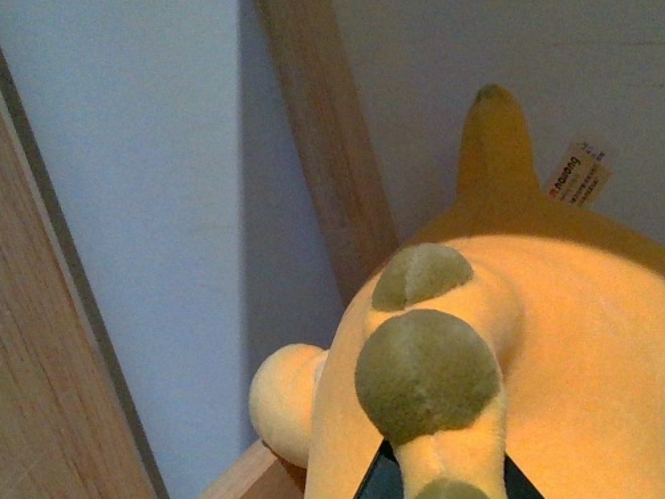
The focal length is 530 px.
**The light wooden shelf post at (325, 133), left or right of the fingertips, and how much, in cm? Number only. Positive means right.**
-4.1

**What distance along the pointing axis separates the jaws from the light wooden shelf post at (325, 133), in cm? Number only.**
21.5

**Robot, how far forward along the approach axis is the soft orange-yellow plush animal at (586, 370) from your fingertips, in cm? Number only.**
1.6

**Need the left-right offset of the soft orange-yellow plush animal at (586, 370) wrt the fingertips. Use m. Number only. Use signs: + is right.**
0.036

